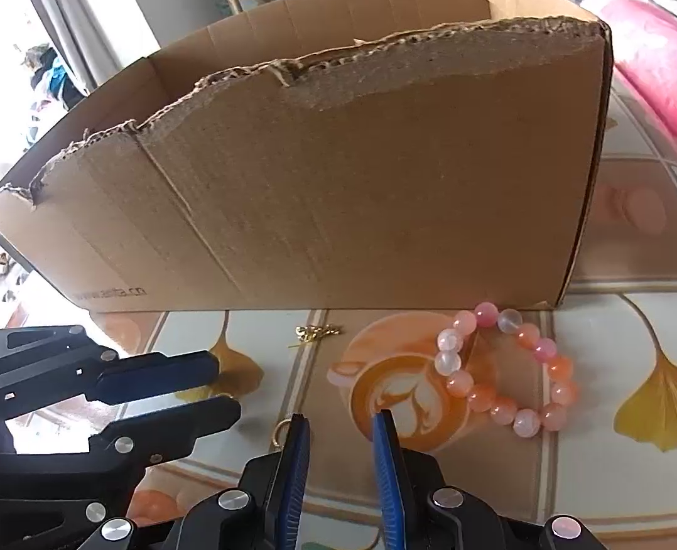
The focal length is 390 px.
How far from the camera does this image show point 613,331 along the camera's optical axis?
133 millimetres

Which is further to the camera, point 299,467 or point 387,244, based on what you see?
point 387,244

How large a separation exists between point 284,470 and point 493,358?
0.312 feet

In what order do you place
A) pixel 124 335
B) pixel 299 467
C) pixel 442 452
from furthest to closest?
pixel 124 335 → pixel 442 452 → pixel 299 467

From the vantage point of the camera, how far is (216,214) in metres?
0.138

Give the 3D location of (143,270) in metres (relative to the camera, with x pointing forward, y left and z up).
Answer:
(0.178, 0.096, 0.005)

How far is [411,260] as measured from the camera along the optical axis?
145 mm

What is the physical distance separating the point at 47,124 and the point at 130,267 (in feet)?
4.583

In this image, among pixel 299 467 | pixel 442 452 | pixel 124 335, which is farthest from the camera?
pixel 124 335

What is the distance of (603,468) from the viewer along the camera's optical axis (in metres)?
0.103

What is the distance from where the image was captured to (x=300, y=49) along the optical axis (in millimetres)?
284

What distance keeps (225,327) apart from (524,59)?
6.90 inches

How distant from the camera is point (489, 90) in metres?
0.088

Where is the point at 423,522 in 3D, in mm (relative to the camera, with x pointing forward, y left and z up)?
(70, -18, -52)

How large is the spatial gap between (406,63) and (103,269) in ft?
0.585

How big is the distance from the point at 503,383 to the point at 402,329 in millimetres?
48

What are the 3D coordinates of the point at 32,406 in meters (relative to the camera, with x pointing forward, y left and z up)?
(0.118, 0.126, -0.048)

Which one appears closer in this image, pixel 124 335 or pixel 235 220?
pixel 235 220

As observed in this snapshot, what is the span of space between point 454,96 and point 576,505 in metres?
0.133

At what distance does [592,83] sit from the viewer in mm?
76

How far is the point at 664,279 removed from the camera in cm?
13.6

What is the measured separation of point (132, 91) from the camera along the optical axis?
0.946ft
